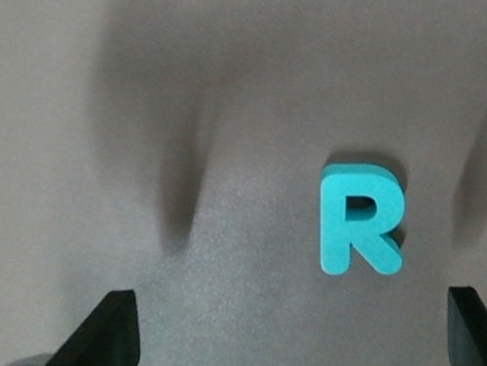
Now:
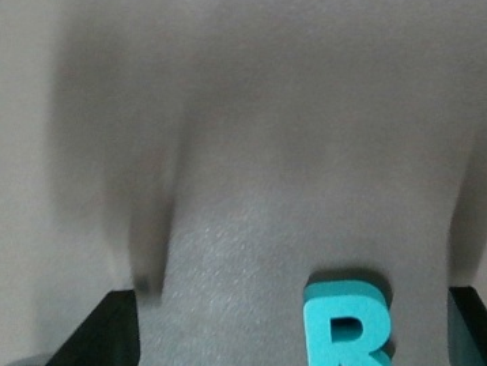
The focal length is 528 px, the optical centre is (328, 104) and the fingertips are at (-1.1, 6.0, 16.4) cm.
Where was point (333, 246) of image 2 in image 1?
[354, 129]
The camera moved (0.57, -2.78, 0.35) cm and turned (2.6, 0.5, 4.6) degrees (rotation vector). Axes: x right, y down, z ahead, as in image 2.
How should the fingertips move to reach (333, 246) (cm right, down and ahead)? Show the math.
Same point in image 1: (354, 129)
Lens distortion: small
Corrected for the turn = (354, 129) rotated by (-2.6, -0.5, -4.6) degrees = (352, 151)
Shift in y = 151 − 246 = -95 px
Pixels from centre = 151 − 104 = 47 px
Depth = (focal length × move down − pixels from centre × move ahead) / shift = (528 × (-2.78) − 47 × 0.35) / (-95) = (-1467.84 − 16.45) / (-95) = -1484.29 / (-95) = 15.6 cm
Right of the camera = (x − centre x) × depth / focal length = (333 − 328) × 15.6 / 528 = 0.1 cm
Down from the camera = (y − centre y) × depth / focal length = (246 − 104) × 15.6 / 528 = 4.2 cm
From the fingertips = (right, down, depth) − fingertips = (0.1, 4.2, 15.6) − (-1.1, 6.0, 16.4) = (1.2, -1.8, -0.8) cm
Between the fingers? maybe
